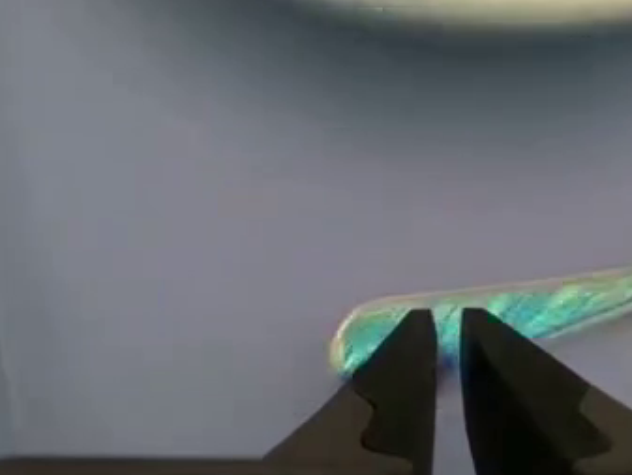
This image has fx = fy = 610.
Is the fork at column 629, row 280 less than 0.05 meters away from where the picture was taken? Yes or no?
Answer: no
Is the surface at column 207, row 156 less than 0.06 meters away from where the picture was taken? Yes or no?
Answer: no
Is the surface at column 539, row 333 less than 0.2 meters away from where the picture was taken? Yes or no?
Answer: yes
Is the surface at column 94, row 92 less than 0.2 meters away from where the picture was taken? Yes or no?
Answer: yes
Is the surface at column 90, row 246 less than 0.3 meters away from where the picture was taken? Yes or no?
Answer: yes
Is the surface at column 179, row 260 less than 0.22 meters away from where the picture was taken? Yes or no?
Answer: yes
